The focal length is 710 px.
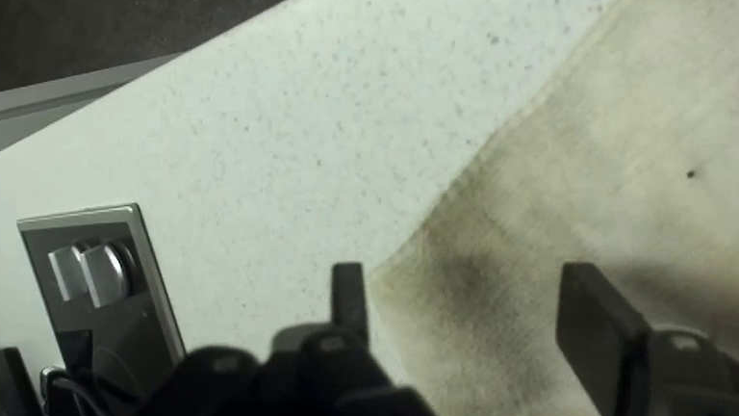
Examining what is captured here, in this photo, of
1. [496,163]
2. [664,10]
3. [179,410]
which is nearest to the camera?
[179,410]

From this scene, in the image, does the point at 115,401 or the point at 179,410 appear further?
the point at 115,401

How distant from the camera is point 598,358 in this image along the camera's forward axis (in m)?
0.15

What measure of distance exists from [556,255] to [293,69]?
127 millimetres

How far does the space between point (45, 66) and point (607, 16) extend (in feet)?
11.10

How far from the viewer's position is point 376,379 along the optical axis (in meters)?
0.11

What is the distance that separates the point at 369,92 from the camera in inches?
9.86

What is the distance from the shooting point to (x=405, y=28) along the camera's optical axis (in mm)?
228

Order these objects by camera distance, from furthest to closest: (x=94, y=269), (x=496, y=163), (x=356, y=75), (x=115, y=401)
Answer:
(x=115, y=401)
(x=94, y=269)
(x=356, y=75)
(x=496, y=163)

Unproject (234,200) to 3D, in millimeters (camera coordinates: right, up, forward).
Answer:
(-68, 4, 348)

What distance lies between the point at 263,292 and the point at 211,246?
4.8 centimetres

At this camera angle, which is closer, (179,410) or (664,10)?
(179,410)

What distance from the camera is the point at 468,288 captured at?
0.805 feet

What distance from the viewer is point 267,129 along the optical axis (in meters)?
0.31

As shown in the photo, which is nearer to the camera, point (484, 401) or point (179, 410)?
point (179, 410)

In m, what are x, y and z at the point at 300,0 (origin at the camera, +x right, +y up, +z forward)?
(-0.026, 0.077, 0.261)

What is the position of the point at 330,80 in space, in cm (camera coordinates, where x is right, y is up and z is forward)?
(-1.5, 4.8, 26.4)

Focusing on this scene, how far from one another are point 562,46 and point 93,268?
1.332ft

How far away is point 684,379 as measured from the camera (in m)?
0.11

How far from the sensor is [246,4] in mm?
1893

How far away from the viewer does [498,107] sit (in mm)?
212

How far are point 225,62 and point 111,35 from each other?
8.079ft

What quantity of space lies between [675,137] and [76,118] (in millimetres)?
407
